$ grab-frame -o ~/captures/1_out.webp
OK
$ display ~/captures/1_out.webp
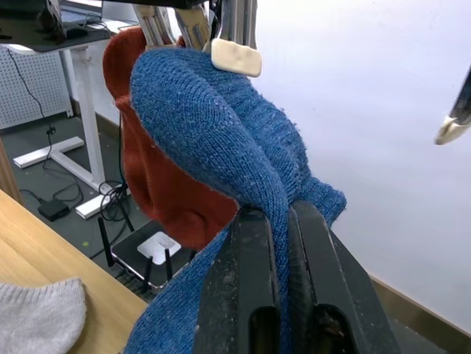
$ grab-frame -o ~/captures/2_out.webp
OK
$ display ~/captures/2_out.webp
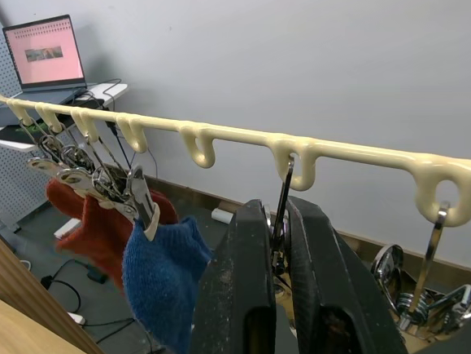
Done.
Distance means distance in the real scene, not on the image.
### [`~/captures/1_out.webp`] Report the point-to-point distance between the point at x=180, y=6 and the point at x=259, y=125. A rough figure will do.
Straight-line distance, the point at x=180, y=6 to the point at x=259, y=125: 7 cm.

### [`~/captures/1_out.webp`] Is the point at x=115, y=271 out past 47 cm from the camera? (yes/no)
Yes

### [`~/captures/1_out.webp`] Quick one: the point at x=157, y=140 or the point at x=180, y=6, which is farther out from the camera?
Between the point at x=180, y=6 and the point at x=157, y=140, the more distant from the lens is the point at x=180, y=6.

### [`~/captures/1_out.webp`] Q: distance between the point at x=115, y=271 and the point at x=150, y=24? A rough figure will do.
Taking depth into account, the point at x=115, y=271 and the point at x=150, y=24 are 96 cm apart.

